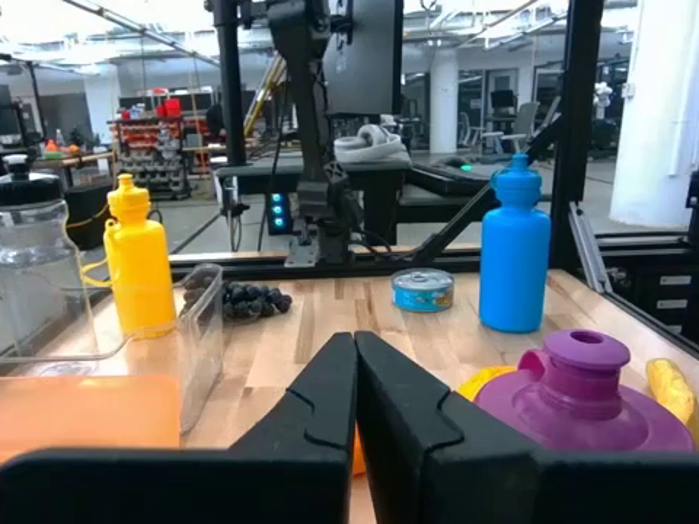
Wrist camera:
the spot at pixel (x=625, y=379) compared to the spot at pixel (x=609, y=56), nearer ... the spot at pixel (x=625, y=379)
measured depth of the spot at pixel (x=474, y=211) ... 0.75 metres
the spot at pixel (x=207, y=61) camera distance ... 5.08 metres
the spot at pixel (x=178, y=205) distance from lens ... 5.54 metres
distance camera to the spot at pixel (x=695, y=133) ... 3.86 metres
